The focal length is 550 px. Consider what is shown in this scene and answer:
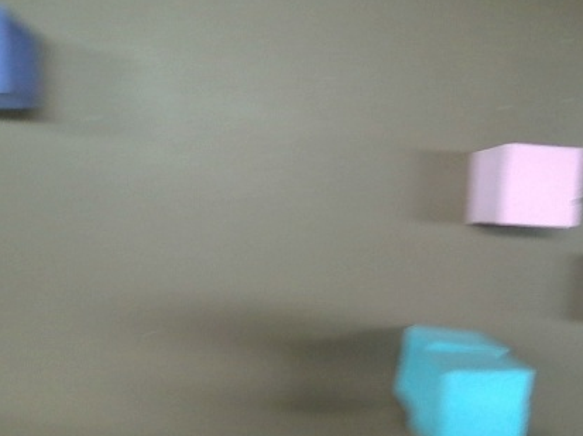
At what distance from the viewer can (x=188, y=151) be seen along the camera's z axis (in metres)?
0.450

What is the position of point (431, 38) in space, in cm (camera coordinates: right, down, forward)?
(11.4, -14.5, 45.9)

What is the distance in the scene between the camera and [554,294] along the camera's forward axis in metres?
0.472

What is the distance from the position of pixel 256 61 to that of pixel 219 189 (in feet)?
0.349

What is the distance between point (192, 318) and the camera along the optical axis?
45.5cm

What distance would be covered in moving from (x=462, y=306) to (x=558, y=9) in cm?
25.9

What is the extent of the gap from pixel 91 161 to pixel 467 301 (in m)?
0.336

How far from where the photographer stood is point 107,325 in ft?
1.478

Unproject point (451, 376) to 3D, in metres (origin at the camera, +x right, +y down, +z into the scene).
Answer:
(0.104, 0.103, 0.348)

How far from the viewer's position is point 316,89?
455 millimetres

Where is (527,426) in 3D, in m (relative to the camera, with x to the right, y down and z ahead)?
(0.214, 0.189, 0.475)

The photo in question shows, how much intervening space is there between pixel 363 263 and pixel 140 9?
0.270 m

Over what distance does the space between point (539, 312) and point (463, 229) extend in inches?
4.05

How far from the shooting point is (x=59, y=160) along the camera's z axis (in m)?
0.444

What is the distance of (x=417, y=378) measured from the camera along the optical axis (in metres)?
0.412

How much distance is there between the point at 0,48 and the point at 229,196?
190 mm

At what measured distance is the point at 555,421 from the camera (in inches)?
18.76

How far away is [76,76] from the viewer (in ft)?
1.452
